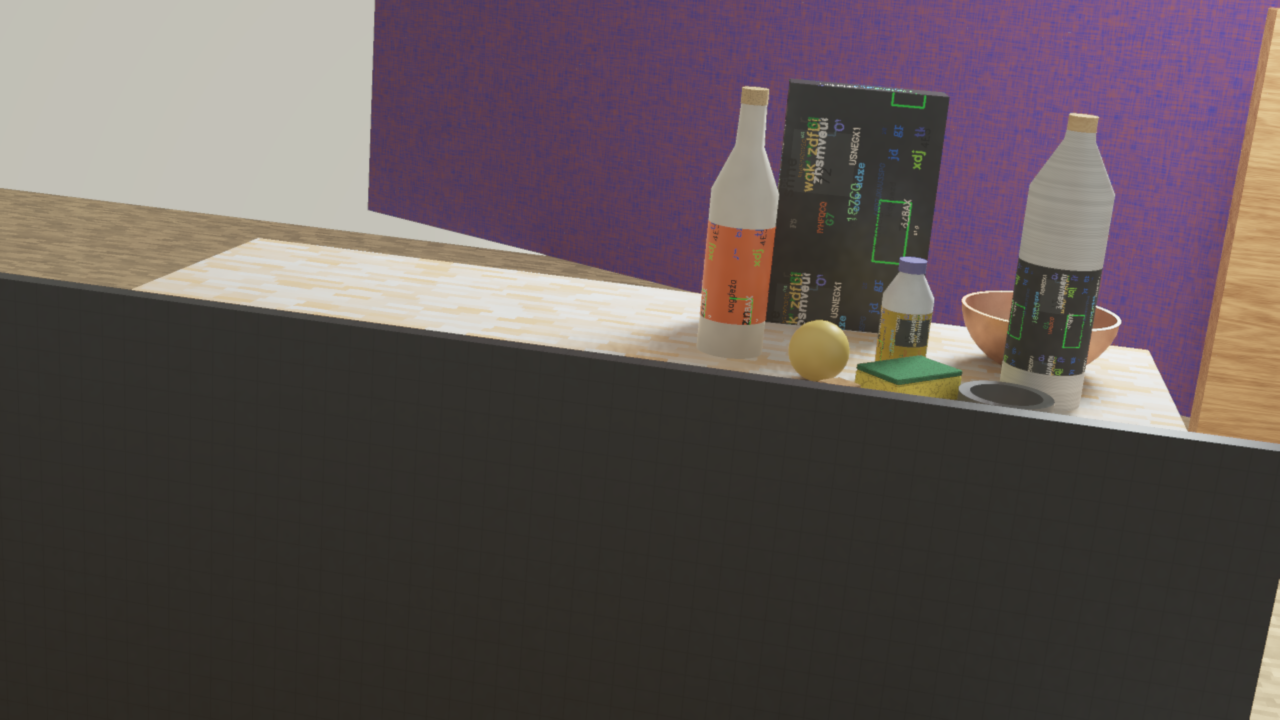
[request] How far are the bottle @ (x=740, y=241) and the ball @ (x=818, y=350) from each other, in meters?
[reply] roughly 0.16 m
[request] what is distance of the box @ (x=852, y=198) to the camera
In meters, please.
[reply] roughly 1.86 m
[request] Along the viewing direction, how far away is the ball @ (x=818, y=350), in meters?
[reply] roughly 1.63 m
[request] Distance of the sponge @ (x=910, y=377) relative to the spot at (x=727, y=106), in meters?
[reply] roughly 4.39 m
